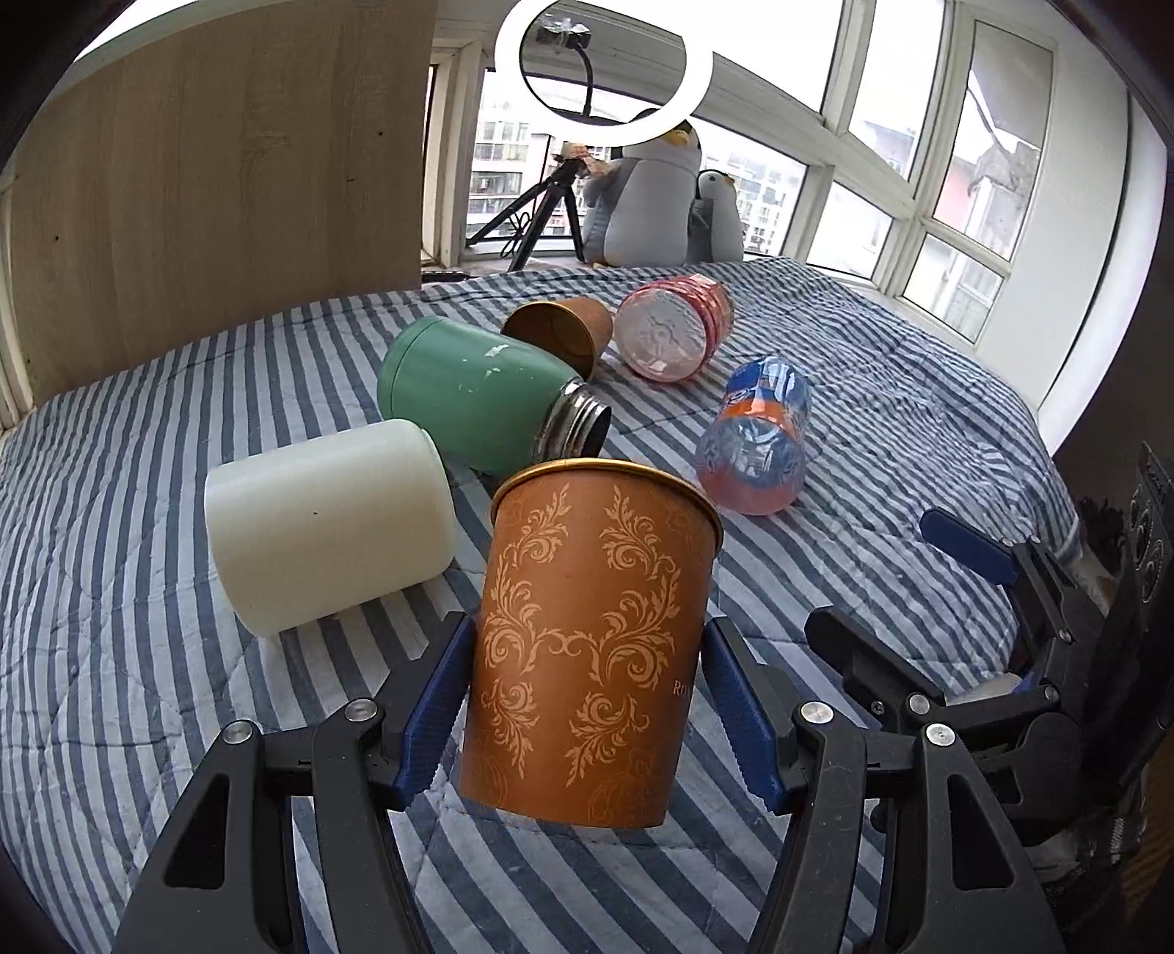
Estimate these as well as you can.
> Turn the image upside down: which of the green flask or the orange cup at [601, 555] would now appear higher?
The orange cup.
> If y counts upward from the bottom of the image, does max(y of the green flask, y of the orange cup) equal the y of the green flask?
Yes.
